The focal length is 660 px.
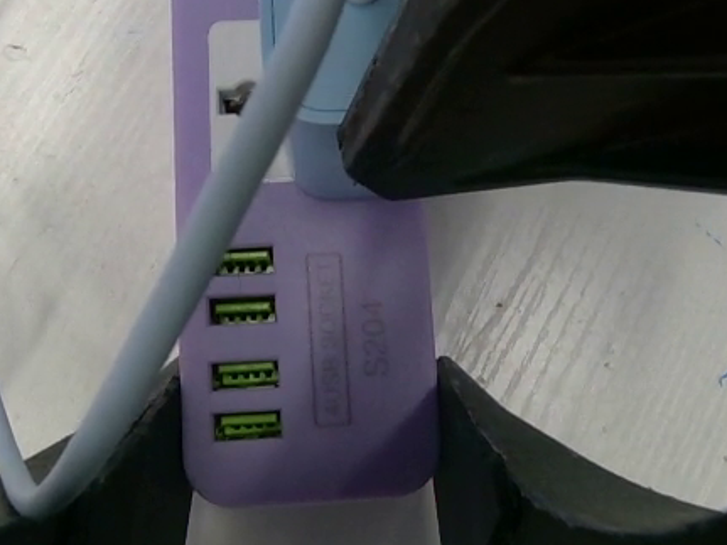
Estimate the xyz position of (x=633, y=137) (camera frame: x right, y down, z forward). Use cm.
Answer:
(2.9, -1.4, 7.0)

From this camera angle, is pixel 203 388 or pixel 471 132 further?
pixel 203 388

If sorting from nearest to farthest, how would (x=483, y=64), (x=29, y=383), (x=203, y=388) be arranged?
(x=483, y=64) < (x=203, y=388) < (x=29, y=383)

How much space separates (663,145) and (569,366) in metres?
0.10

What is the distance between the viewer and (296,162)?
0.12 meters

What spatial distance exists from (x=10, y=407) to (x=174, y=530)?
0.06 meters

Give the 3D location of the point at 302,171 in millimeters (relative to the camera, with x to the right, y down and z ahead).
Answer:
(-11, -18, 119)

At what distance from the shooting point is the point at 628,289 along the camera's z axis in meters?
0.16

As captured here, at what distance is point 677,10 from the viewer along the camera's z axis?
49 mm

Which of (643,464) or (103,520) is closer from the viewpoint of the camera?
(103,520)

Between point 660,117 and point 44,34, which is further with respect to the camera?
point 44,34

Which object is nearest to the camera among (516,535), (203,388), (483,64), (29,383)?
(483,64)

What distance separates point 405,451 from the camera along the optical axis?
4.84 inches

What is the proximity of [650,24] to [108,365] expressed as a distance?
13.5 cm

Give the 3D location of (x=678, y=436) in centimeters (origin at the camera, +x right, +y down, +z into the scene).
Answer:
(7.6, 3.9, 15.9)

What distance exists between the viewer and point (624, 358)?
0.16 m

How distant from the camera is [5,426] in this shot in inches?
5.55

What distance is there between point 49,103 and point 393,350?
0.337ft

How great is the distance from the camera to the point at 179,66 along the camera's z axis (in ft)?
0.42

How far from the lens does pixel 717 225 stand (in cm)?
16.5

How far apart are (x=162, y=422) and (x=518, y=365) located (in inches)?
3.32

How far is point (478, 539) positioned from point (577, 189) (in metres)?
0.10

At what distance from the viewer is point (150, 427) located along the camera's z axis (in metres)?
0.11
